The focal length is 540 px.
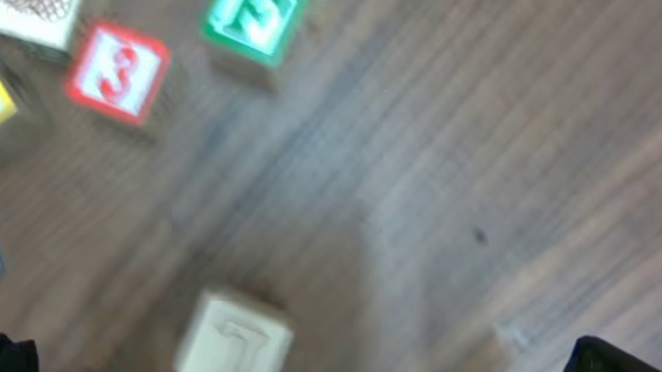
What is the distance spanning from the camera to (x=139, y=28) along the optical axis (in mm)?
214

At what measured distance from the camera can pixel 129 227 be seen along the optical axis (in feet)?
0.679

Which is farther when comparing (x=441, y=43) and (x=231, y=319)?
(x=441, y=43)

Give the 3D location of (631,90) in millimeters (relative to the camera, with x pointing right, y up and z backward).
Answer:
(117, 38, -221)

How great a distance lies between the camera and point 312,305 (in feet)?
0.683

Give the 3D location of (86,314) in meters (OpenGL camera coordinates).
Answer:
(-0.096, -0.051, -0.203)

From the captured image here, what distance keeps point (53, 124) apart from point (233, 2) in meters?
0.089

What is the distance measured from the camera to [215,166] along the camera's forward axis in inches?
8.30

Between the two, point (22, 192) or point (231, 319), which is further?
point (22, 192)

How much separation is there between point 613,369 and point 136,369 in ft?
0.565

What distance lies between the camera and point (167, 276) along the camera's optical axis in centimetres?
20.6

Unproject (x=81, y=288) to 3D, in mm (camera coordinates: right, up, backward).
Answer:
(-99, -41, -204)

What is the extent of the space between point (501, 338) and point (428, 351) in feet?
0.092

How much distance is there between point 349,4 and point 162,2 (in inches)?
3.04

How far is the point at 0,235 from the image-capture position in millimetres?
204

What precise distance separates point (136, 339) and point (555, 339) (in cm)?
16.1

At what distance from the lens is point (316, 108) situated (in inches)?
8.45

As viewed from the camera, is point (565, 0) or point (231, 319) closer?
point (231, 319)

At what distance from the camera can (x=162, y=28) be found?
0.214 m

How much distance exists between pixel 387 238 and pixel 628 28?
12.8 cm

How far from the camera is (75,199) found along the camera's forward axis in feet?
0.678
